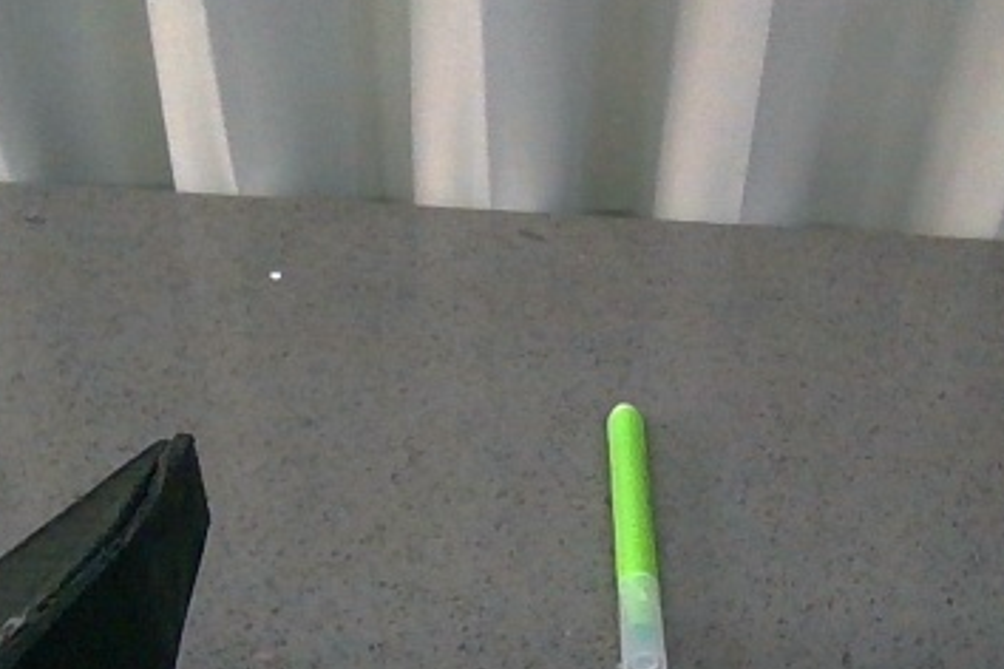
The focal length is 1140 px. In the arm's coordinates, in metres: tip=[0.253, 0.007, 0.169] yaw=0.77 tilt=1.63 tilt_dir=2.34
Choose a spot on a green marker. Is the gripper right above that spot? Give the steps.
Green marker: pixel (639, 574)
Going straight down, the gripper lands: below the picture
Offset right in the picture: about 0.034 m
Offset up in the picture: about 0.246 m
Picture right, in the arm's axes = (cos(yaw), sin(yaw)) = (cos(0.77), sin(0.77)) = (0.718, 0.696)
Picture up, in the arm's axes = (-sin(yaw), cos(yaw)) = (-0.696, 0.718)
Move = offset right * picture right + offset up * picture up = 0.034 * (0.718, 0.696) + 0.246 * (-0.696, 0.718) = (-0.147, 0.200) m
New position = tip + move = (0.253, 0.007) + (-0.147, 0.200) = (0.106, 0.207) m
Distance to move = sqrt((-0.147)^2 + 0.200^2) = 0.248 m
Lined up (within 0.02 m)? 0.248 >= 0.02, so no
